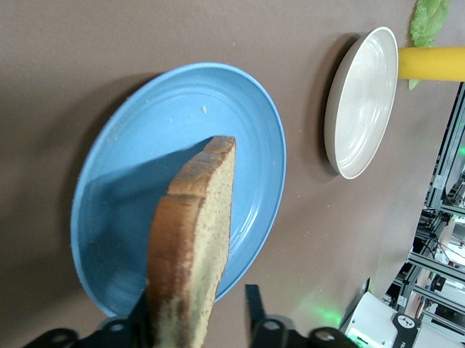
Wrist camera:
Sliding the slice at (196, 230) over to the blue plate at (166, 130) would move it in the image in this vertical direction: up.
the depth move for the blue plate at (166, 130) to reach the slice at (196, 230), relative to the camera, is closer
In image coordinates, the gripper lies on the following side of the blue plate at (166, 130): right.
